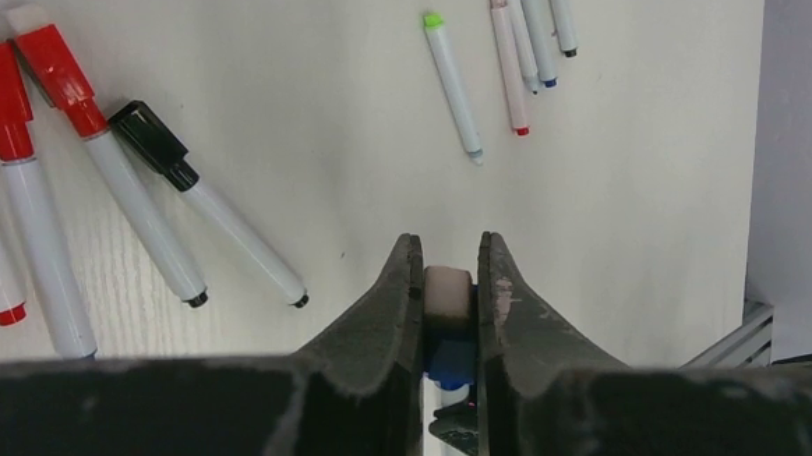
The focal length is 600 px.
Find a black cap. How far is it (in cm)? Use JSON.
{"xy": [137, 126], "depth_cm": 19.7}
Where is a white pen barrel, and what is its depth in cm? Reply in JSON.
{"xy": [166, 251], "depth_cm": 21.2}
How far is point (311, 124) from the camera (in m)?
0.253
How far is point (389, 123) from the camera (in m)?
0.281
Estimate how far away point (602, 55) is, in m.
0.394
